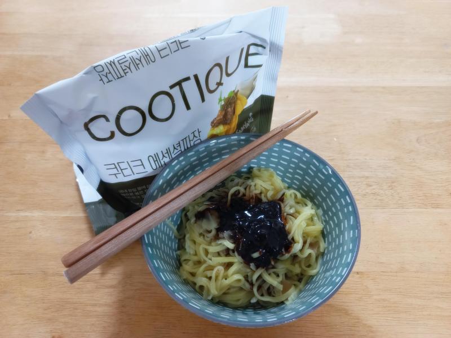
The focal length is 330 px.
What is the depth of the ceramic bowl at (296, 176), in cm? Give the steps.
Endpoints: (142, 236), (361, 236)
Physical size ≈ 17.5 cm
Size in pixels = 361 - 142 = 219 px
Depth = focal length * physical size / size in pixels = 330 * 17.5 / 219 = 26.4 cm
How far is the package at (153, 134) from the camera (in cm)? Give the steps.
Endpoints: (57, 143), (285, 9)
Physical size ≈ 22.9 cm
Size in pixels = sqrt((285 - 57)^2 + (143 - 9)^2) = 264 px
Depth = focal length * physical size / size in pixels = 330 * 22.9 / 264 = 28.6 cm
